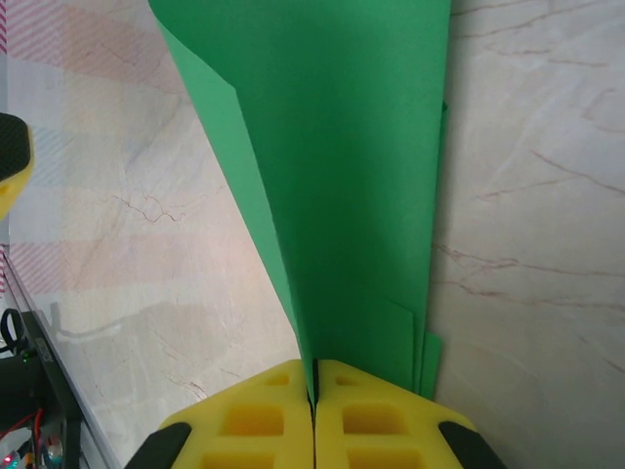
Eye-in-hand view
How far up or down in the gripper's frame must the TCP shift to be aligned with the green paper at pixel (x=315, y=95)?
Up by 6.3cm.
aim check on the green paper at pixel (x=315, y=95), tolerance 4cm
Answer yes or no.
No.
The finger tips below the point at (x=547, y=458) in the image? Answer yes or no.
No.
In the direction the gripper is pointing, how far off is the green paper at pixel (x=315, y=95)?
2.5cm.
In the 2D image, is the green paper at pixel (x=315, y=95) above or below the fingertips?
Above.
